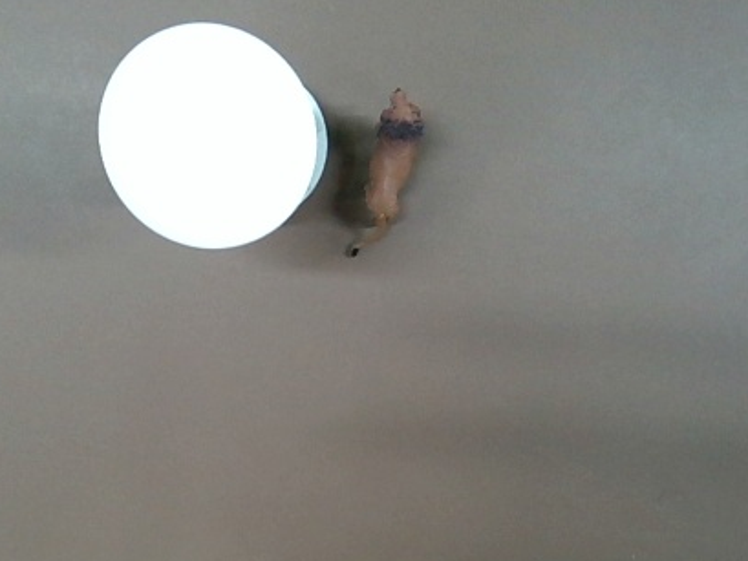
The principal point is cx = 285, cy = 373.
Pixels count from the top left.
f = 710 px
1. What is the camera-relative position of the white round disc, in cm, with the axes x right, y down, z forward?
(-4.1, -12.5, 36.8)
